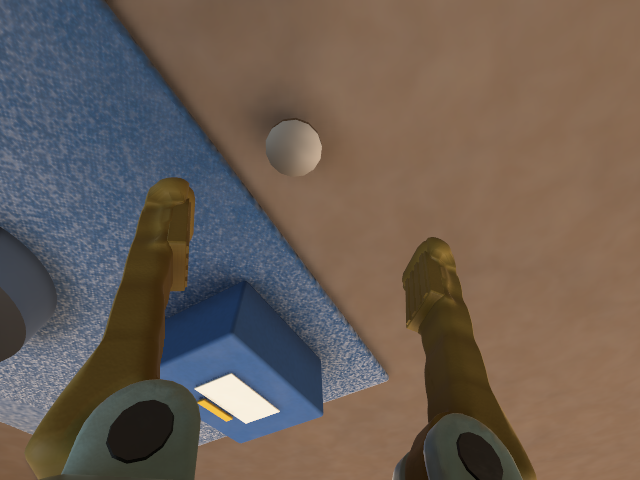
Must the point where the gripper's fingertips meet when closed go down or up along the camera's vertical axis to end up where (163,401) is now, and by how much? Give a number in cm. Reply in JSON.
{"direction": "down", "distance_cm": 3.1}

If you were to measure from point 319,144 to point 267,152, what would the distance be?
0.134ft

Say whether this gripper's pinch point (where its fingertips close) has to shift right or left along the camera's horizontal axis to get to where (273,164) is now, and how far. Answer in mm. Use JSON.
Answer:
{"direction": "left", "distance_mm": 32}

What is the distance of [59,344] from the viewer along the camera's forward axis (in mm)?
383

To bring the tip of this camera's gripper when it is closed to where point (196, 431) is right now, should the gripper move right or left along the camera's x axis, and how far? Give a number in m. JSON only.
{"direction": "left", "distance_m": 0.016}

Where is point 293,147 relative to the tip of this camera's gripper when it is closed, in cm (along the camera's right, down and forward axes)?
(-1.5, -6.8, 8.4)

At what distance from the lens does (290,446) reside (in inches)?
23.54

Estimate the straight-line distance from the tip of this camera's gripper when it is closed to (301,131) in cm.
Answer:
11.3

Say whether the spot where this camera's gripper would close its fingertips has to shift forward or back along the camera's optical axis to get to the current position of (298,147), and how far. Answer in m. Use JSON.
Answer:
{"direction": "forward", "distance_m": 0.085}

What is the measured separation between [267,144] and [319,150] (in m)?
0.040

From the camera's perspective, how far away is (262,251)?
316mm

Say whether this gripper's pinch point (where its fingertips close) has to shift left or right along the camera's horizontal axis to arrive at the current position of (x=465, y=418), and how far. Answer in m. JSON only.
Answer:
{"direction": "right", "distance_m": 0.038}

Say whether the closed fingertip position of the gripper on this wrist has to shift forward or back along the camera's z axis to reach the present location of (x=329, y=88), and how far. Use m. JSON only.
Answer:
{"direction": "forward", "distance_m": 0.110}

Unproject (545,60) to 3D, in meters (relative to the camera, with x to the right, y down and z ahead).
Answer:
(0.187, -0.149, 0.241)

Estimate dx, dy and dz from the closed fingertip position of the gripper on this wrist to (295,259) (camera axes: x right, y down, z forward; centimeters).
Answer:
(-2.3, 2.4, 19.0)

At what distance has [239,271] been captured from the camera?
0.329m

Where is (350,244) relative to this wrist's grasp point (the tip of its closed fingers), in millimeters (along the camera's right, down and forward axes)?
(40, 7, 197)

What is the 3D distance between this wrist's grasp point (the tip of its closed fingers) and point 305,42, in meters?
0.178

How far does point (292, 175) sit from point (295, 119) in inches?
1.68

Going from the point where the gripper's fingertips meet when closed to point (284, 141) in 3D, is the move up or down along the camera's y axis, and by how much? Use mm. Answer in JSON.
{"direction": "up", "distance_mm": 72}
